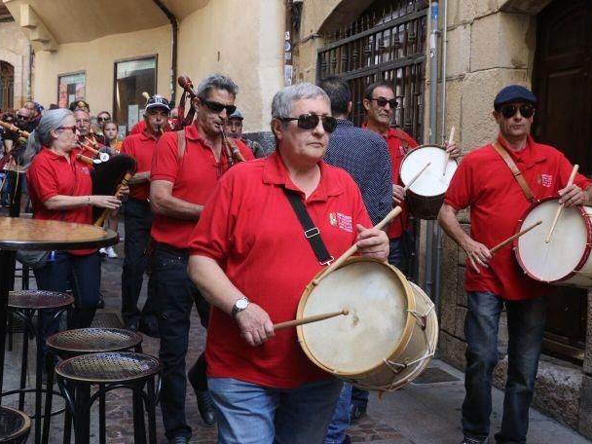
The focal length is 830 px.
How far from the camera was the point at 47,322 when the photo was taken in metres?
4.93

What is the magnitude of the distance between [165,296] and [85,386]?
1.19m

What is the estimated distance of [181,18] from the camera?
14.1 meters

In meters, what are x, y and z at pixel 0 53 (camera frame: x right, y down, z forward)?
(-7.78, -4.45, 21.85)

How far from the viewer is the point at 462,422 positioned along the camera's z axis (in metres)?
4.56

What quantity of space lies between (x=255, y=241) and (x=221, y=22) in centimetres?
978

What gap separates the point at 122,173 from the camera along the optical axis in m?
5.69

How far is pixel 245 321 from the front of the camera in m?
2.60

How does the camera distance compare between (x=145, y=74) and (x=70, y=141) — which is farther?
(x=145, y=74)

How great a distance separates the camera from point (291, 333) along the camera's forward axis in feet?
8.96

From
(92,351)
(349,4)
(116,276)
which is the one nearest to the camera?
(92,351)

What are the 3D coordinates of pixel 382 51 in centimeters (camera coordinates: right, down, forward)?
(81, -160, 776)

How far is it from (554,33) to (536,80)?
1.10 ft

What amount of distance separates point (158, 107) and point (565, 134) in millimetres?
3683

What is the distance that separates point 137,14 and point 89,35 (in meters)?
2.48

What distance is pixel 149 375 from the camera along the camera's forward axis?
131 inches

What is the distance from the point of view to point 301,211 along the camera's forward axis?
9.26 feet

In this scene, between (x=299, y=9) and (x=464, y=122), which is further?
(x=299, y=9)

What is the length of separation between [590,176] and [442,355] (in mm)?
1903

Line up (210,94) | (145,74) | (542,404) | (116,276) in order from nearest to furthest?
(210,94) → (542,404) → (116,276) → (145,74)

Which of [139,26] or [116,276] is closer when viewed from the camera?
[116,276]

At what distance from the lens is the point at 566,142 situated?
5.38 meters

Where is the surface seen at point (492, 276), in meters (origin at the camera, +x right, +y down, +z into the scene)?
(1.02, 0.28, 4.32)
